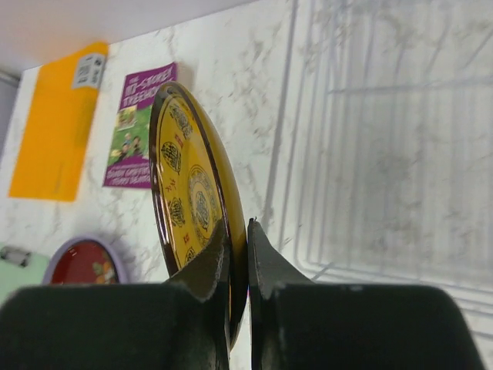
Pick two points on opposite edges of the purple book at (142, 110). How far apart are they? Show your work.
Real size ≈ 19.3 cm
Edge pixels: (125, 186), (152, 69)
Size in the image = √((152 − 125)² + (186 − 69)²) = 120 px
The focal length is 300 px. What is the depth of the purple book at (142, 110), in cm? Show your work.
Depth = focal length × real size / size in the image = 300 × 19.3 / 120 = 48.2 cm
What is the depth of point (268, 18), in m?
0.43
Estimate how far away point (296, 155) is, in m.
0.37
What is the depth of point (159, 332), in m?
0.03
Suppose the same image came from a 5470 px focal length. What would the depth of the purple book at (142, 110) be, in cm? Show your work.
Depth = focal length × real size / size in the image = 5470 × 19.3 / 120 = 879.8 cm
